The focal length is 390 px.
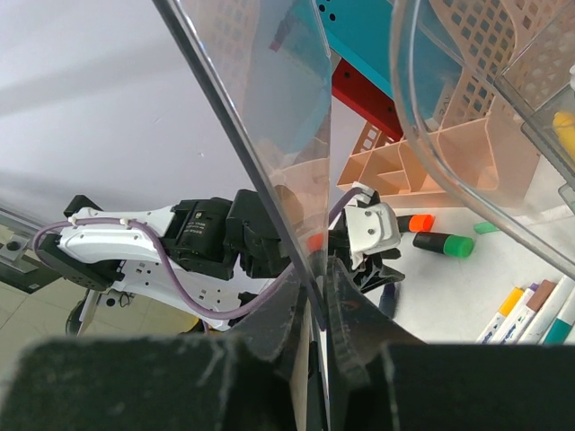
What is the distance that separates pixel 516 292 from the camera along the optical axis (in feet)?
1.189

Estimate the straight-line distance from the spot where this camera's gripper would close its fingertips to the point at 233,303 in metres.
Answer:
0.517

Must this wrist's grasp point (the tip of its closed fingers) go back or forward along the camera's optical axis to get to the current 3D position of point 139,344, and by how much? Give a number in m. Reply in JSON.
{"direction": "back", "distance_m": 0.114}

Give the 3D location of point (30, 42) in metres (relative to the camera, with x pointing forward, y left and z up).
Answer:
(0.728, 0.451, 0.306)

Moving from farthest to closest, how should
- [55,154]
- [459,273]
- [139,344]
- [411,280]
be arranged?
[55,154]
[411,280]
[459,273]
[139,344]

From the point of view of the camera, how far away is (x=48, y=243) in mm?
519

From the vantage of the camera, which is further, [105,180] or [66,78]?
[105,180]

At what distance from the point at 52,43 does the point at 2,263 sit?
1.524 ft

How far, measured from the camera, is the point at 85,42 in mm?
735

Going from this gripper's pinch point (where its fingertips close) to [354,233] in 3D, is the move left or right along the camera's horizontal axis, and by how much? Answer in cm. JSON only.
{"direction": "right", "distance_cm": 5.5}

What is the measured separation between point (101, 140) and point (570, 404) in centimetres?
91.5

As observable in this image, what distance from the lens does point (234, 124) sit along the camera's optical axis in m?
0.078

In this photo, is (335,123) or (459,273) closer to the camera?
(459,273)

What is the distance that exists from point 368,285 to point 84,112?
672 millimetres

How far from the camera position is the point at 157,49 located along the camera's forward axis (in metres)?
0.750

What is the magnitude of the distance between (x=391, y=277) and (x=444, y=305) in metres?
0.072

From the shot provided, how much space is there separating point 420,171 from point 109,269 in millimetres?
474

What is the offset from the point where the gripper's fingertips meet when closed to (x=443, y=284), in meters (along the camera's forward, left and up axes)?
(0.318, -0.183, -0.066)

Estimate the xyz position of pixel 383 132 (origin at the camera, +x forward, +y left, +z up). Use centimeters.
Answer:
(59.5, -15.0, 12.9)

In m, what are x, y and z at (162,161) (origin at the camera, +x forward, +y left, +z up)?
(0.868, 0.268, 0.118)

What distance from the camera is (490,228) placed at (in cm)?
43.7

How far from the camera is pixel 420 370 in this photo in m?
0.030

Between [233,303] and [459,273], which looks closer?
[459,273]

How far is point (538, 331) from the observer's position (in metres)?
0.325

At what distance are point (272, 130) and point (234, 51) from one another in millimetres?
21

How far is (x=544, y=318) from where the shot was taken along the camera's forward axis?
0.324 m

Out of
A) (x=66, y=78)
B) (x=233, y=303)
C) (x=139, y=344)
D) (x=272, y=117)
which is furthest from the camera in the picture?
(x=66, y=78)
